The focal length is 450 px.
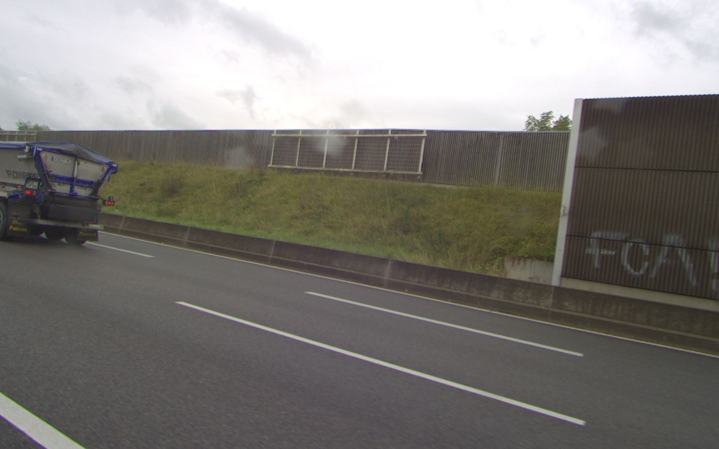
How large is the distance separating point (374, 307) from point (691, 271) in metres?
8.81

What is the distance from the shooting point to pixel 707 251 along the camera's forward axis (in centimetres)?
1208

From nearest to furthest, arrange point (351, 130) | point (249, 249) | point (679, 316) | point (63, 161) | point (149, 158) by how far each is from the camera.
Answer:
point (679, 316)
point (63, 161)
point (249, 249)
point (351, 130)
point (149, 158)

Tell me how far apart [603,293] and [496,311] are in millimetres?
2733

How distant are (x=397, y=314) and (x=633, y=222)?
8009 mm

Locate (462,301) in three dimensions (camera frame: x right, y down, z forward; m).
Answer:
(3.07, 2.21, 13.52)

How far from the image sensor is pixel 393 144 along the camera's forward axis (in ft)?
81.5

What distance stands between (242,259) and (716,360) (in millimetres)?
14766

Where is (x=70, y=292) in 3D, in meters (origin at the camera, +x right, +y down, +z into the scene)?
(-4.51, 1.02, 6.93)

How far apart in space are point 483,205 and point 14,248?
16.4 metres

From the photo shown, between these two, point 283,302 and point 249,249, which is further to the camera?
point 249,249

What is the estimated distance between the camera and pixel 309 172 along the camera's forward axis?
2772cm

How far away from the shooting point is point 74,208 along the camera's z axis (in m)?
12.0

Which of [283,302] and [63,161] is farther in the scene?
[63,161]

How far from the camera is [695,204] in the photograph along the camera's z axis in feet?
40.3

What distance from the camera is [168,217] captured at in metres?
24.6

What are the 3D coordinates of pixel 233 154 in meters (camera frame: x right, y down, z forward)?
(-8.70, -4.65, 31.08)

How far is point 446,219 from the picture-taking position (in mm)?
19109

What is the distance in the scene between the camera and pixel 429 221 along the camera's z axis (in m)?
18.0

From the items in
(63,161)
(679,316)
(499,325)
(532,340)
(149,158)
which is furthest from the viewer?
(149,158)

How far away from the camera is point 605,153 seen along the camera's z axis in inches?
526

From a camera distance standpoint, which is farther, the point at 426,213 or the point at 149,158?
the point at 149,158

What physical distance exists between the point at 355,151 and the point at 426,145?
14.1 ft
